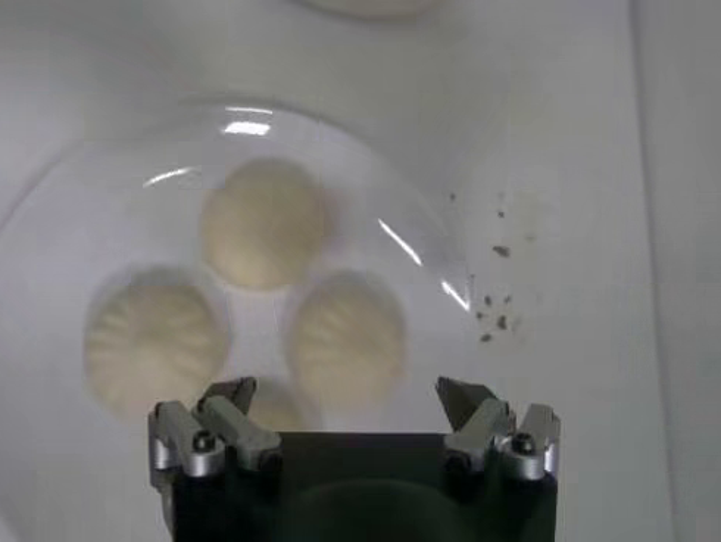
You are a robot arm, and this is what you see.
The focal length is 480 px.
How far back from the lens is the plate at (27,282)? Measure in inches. Maybe 11.1in.
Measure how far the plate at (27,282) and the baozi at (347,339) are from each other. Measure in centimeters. Looks like 20.0cm.
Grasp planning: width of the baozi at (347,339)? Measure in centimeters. It's about 8.2cm across.
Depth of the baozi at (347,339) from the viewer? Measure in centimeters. It's about 32.6cm away.
